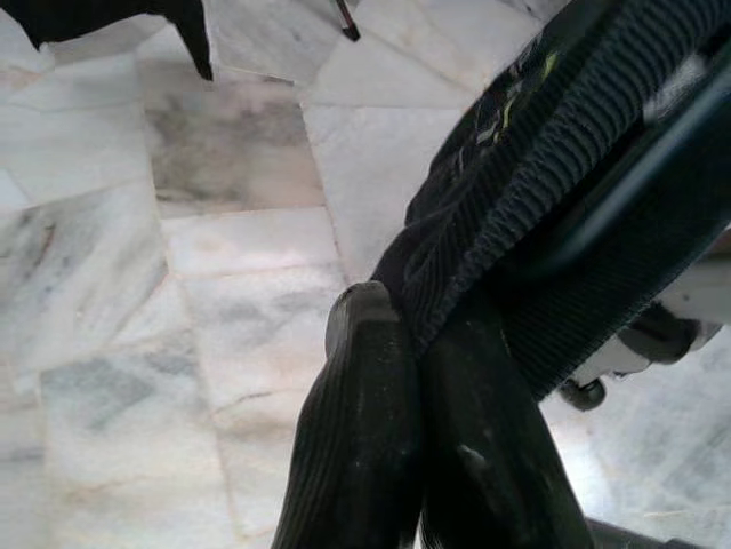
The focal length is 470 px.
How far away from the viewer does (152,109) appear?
35.58 inches

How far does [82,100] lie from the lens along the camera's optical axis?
0.905 meters

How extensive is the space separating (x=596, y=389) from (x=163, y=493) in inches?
27.16

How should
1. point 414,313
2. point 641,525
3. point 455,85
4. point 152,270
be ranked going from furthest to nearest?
point 455,85 → point 152,270 → point 641,525 → point 414,313

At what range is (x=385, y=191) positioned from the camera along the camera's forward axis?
875mm

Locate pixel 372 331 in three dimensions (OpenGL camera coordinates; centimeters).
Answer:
(0.0, -0.8, -6.6)

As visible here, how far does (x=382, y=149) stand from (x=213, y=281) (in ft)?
1.324

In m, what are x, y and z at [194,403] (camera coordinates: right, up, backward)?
(-0.286, -0.210, -0.746)

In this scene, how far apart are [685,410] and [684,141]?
0.854m

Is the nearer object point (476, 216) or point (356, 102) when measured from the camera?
point (476, 216)

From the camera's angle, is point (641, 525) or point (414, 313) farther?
point (641, 525)

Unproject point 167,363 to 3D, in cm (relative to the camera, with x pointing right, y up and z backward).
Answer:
(-33.7, -14.8, -76.2)

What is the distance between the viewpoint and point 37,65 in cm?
92.5

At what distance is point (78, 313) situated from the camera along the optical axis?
784 millimetres

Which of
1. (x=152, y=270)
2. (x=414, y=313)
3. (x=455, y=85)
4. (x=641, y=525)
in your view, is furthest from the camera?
(x=455, y=85)

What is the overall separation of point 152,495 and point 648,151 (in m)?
0.822

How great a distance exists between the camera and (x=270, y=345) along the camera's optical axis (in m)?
0.779

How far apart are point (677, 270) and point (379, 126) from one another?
884 millimetres

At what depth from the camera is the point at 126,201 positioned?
0.848 meters

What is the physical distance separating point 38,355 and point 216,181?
0.418 meters

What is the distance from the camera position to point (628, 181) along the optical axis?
7.5 centimetres

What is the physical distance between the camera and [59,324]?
778mm

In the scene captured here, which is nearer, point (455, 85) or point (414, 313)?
point (414, 313)
